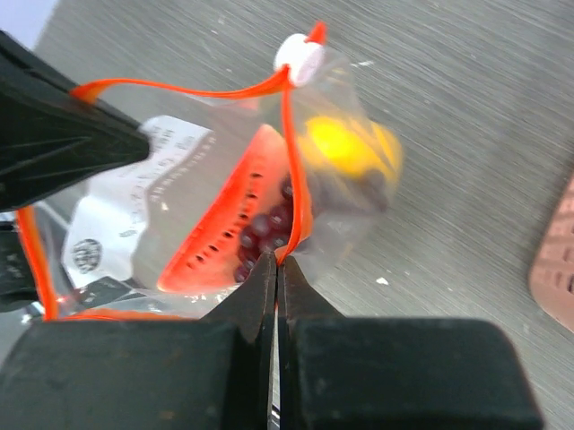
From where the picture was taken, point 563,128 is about 13.4 inches away.
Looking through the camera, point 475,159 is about 14.1 inches away.
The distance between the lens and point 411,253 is 14.7 inches.
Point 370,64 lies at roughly 15.3 inches from the camera.
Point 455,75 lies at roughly 14.4 inches from the camera.
